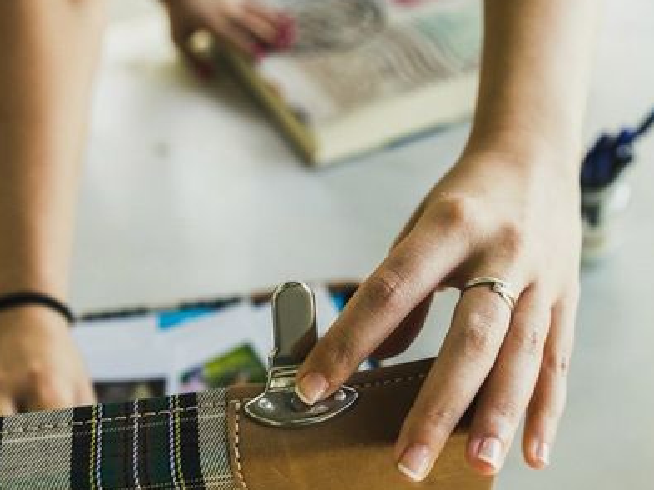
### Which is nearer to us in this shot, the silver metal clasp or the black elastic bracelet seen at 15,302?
silver metal clasp

